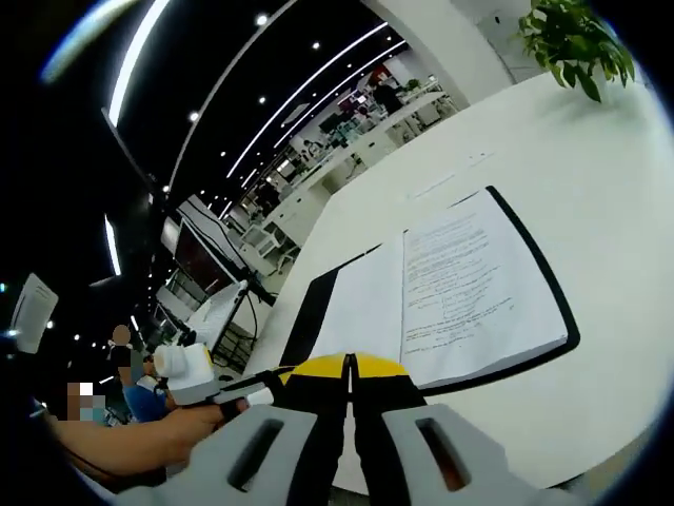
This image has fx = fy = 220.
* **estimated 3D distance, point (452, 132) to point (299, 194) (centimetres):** 233.2
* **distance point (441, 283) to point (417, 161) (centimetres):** 55.4
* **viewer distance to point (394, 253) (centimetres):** 39.9
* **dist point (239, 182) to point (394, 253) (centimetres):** 635.3
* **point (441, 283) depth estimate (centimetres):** 27.4
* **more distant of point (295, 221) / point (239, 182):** point (239, 182)
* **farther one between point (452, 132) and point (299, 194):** point (299, 194)
